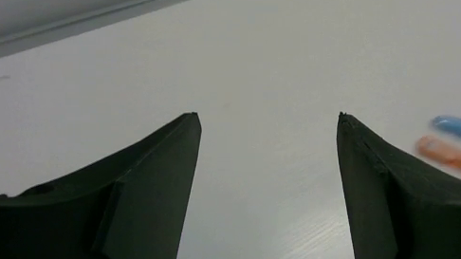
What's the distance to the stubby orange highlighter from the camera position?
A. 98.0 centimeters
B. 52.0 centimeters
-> B
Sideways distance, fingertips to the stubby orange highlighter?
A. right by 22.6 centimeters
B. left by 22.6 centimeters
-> A
